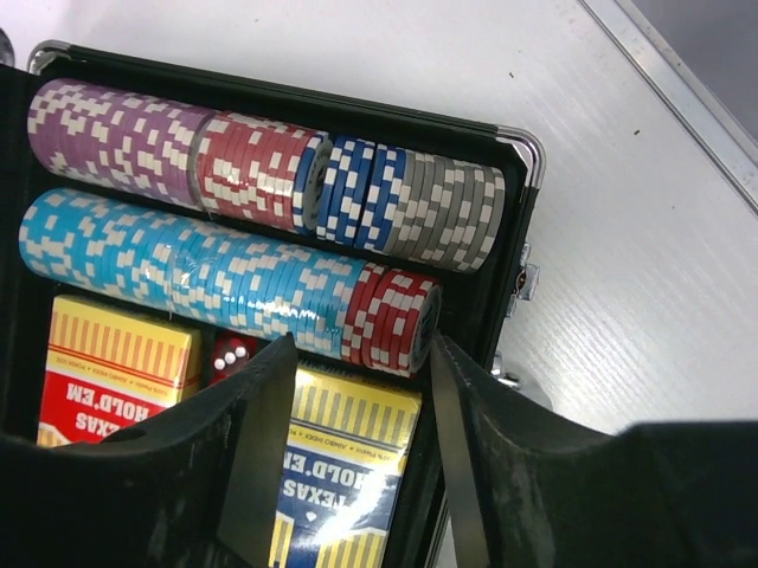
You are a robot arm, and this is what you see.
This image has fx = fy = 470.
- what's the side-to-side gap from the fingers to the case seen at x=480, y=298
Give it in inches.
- 1.6 inches to the right
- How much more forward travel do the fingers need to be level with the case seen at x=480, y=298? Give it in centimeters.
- 2.1 centimeters
